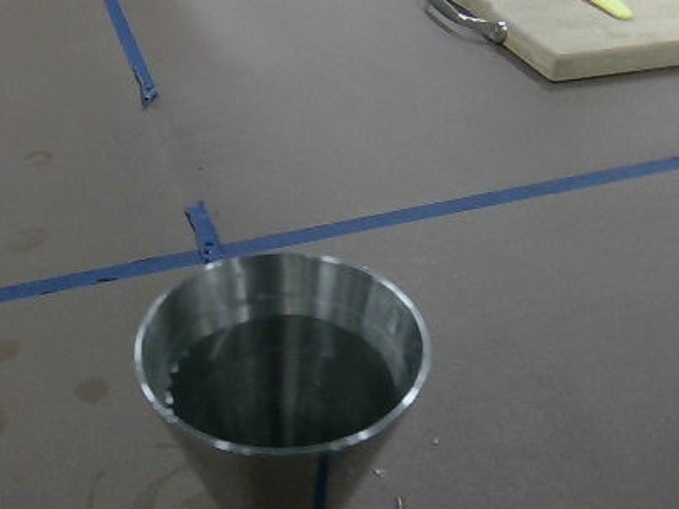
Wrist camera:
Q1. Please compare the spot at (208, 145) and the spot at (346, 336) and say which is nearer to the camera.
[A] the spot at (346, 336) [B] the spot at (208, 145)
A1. A

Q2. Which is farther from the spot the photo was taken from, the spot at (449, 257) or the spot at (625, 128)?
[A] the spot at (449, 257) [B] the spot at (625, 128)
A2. B

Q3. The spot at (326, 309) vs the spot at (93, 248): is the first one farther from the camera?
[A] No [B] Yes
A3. A

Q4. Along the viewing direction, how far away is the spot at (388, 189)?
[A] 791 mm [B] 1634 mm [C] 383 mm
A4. C

